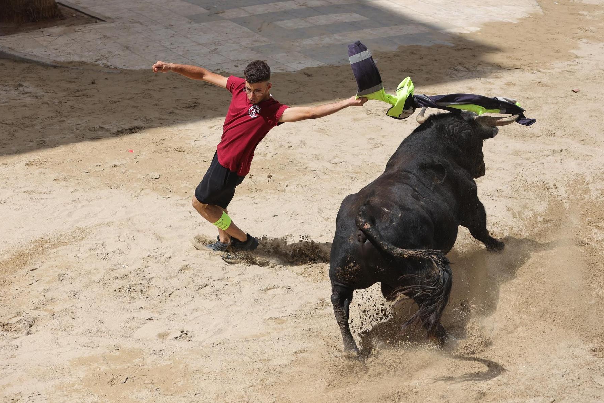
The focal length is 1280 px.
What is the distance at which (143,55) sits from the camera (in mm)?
19796

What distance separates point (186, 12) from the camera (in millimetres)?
23659

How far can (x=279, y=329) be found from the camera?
941cm

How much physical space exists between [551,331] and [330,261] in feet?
6.47

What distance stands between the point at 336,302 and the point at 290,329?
98 cm

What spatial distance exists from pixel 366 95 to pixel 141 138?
7.00 metres

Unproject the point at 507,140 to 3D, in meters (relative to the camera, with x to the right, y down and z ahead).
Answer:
(2.52, -0.75, 15.70)

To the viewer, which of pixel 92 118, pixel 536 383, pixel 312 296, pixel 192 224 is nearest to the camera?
pixel 536 383

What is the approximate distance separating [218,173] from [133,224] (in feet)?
6.20

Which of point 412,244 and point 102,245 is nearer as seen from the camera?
point 412,244

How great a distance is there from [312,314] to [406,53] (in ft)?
38.1

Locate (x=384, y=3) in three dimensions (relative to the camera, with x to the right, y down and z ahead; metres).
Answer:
(1.69, -4.03, 26.14)

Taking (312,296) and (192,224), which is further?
(192,224)

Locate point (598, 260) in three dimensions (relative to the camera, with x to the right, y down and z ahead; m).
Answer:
(2.59, 0.51, 11.21)

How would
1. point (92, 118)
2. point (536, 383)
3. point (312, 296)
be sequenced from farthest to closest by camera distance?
point (92, 118), point (312, 296), point (536, 383)

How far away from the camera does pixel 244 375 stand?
8.44 m

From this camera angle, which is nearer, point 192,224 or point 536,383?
point 536,383

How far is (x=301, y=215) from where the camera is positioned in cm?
1245

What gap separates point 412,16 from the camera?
24872 millimetres

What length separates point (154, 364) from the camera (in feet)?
28.2

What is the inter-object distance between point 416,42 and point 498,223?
10113 mm

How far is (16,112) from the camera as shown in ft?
53.0

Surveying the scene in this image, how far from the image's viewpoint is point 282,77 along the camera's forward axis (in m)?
18.6
